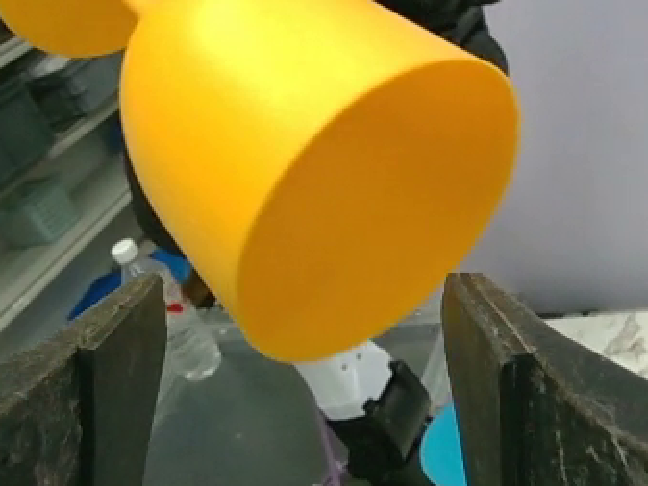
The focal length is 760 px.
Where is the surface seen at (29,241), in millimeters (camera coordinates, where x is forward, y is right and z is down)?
(2508, -967, -9)

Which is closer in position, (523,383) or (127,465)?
(523,383)

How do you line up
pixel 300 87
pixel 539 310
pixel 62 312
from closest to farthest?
pixel 300 87 → pixel 539 310 → pixel 62 312

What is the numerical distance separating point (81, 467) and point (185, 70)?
0.316 feet

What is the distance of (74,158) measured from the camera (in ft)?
9.110

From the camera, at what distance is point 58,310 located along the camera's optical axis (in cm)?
276.3

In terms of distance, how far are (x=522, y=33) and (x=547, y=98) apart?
7.4 centimetres

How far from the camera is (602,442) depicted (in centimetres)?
6.8

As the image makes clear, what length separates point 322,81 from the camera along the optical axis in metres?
0.144

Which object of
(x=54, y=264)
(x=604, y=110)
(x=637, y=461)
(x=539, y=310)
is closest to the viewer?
(x=637, y=461)

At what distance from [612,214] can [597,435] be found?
786 mm

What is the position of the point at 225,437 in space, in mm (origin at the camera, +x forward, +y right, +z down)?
(964, -122, 240)

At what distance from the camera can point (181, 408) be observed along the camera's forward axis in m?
1.057

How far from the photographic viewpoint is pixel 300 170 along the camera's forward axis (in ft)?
0.466

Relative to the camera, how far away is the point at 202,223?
0.158 m

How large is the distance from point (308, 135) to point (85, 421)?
6.3cm

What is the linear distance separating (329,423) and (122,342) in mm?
590

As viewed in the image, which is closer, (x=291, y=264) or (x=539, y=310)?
(x=291, y=264)

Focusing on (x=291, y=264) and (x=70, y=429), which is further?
(x=291, y=264)

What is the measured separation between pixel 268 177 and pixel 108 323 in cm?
4.2

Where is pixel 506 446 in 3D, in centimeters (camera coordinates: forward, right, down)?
(10.1, 2.4, 2.7)

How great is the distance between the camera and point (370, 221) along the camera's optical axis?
177 mm

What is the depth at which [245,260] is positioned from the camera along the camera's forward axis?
0.147 meters
